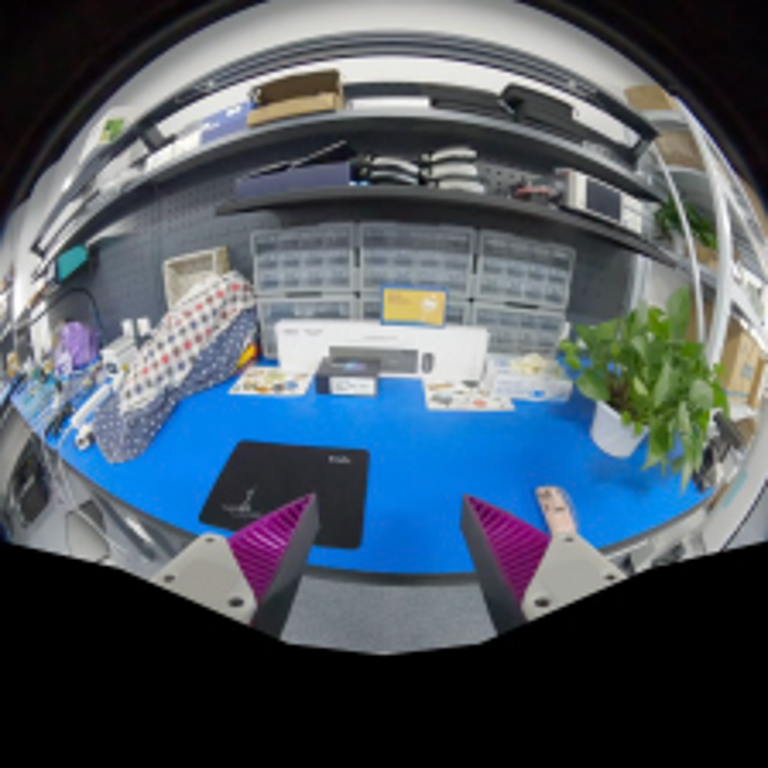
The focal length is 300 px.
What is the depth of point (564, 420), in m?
0.61
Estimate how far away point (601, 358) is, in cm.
50.1
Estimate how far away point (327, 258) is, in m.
0.70
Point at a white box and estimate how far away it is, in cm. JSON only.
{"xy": [454, 354], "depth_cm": 73.2}
